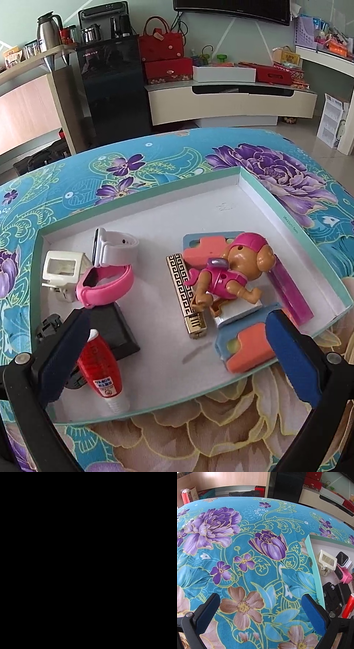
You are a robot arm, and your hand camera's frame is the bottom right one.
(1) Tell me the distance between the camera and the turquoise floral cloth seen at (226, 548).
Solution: roughly 0.207 metres
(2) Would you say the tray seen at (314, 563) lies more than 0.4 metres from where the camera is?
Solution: no
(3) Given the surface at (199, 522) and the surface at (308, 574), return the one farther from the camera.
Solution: the surface at (199, 522)
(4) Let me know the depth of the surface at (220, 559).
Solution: roughly 0.190 metres
